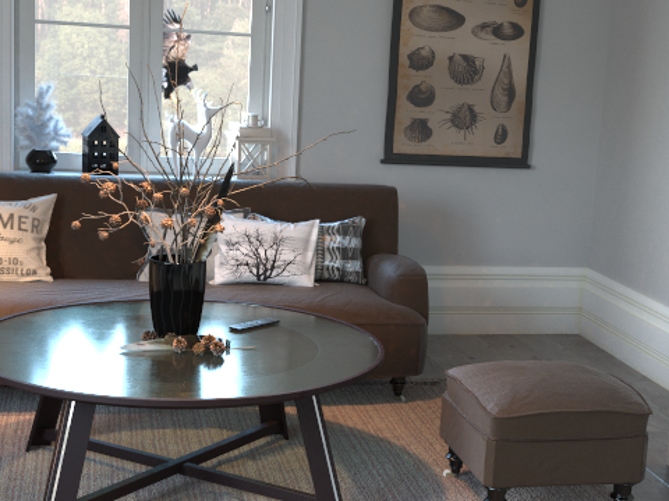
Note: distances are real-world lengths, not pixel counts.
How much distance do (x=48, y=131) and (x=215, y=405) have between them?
2709 mm

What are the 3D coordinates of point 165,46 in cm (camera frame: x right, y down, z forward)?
(-79, -96, 593)

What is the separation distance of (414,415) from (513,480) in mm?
1201

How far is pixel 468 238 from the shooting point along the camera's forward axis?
6.34 m

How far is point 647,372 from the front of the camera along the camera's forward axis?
18.7 feet

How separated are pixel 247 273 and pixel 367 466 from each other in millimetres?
1184

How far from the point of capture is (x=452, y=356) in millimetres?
5904

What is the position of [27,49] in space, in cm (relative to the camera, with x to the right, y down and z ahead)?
(-139, -92, 580)

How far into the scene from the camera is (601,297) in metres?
6.25

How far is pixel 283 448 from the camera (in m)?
4.46

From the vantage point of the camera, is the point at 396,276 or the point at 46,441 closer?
the point at 46,441

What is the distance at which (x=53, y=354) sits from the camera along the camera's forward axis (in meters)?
3.79

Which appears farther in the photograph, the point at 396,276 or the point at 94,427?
the point at 396,276

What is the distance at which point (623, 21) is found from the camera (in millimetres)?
6114

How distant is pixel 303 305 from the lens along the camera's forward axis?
4924 millimetres

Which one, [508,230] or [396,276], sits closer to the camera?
[396,276]

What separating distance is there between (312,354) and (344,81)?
8.03ft

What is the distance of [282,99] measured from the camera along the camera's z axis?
19.7 feet

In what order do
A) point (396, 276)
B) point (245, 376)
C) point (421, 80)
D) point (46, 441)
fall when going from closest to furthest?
point (245, 376) → point (46, 441) → point (396, 276) → point (421, 80)

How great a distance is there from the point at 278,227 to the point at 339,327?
40.7 inches

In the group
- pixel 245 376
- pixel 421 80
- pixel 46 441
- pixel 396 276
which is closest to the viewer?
pixel 245 376

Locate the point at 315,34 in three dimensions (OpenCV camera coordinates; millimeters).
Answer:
(-87, -1042, 6004)

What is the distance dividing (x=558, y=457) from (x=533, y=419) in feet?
0.52
